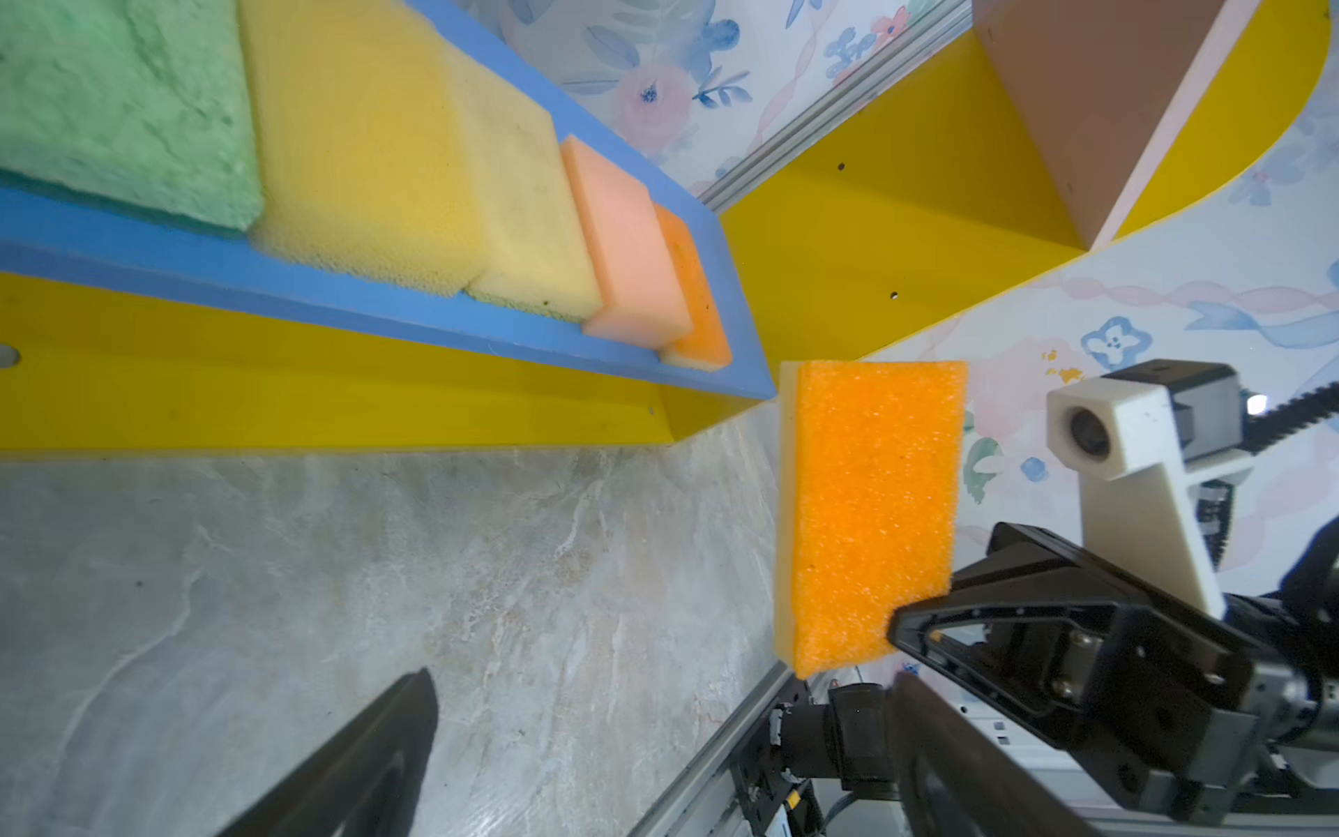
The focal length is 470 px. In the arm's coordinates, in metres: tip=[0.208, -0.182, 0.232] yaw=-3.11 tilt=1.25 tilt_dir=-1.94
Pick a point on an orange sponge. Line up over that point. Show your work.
Orange sponge: pixel (870, 507)
Spot straight below the gripper: (283, 745)
Offset right in the picture ≈ 0.100 m
Offset up in the picture ≈ 0.067 m
Picture right, in the arm's axes = (cos(yaw), sin(yaw)) = (cos(-3.11), sin(-3.11)) = (-1.000, -0.032)
Picture up, in the arm's axes = (-sin(yaw), cos(yaw)) = (0.032, -1.000)
Move = offset right · picture right + offset up · picture up = 0.100 · (-1.000, -0.032) + 0.067 · (0.032, -1.000) = (-0.098, -0.070) m
Target = tip + move = (0.208, -0.182) + (-0.098, -0.070) = (0.110, -0.252) m
Length of the move = √((-0.098)² + (-0.070)²) = 0.120 m
Lined up already (within 0.02 m)? 0.120 ≥ 0.02, so no
